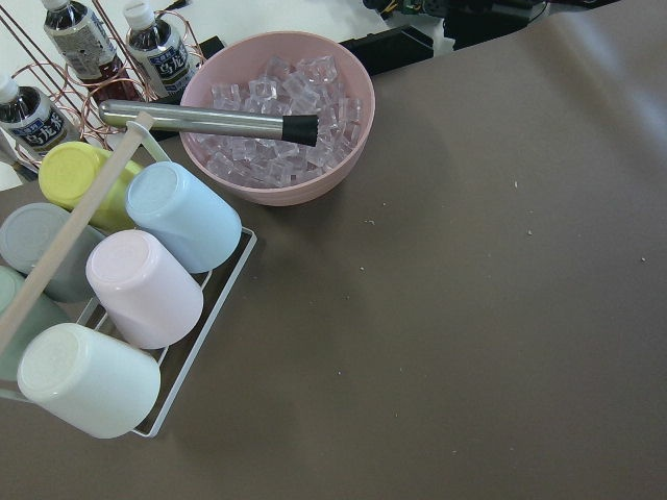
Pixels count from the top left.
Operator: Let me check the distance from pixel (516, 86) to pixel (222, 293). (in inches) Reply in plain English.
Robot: The estimated distance from pixel (222, 293) to pixel (516, 86) is 16.7 in.
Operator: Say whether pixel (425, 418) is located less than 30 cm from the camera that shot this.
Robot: No.
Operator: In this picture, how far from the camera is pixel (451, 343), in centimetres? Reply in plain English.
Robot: Pixel (451, 343) lies at roughly 47.5 cm from the camera.
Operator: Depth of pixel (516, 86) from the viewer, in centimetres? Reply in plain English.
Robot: The estimated depth of pixel (516, 86) from the camera is 58.6 cm.
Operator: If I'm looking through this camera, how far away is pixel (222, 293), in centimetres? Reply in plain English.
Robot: The camera is separated from pixel (222, 293) by 51.3 cm.
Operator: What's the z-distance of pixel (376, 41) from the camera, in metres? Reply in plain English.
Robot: The depth of pixel (376, 41) is 0.588 m.
